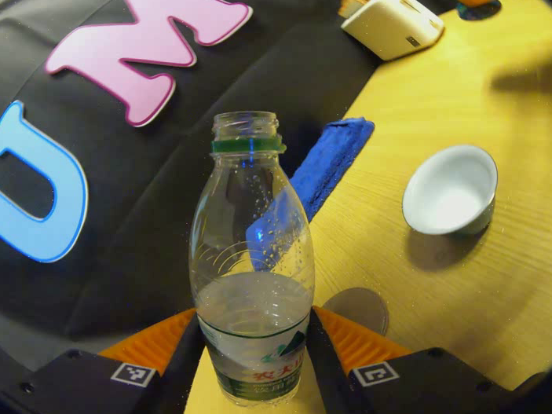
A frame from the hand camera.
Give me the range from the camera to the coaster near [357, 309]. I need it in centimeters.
22.3 centimeters.
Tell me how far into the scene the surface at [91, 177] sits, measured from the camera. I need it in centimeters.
38.5 centimeters.
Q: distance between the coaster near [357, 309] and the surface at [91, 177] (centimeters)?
49.0 centimeters.
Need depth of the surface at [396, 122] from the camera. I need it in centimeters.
37.4 centimeters.
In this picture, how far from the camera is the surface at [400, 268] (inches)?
8.6 inches.
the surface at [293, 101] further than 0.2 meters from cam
Yes.
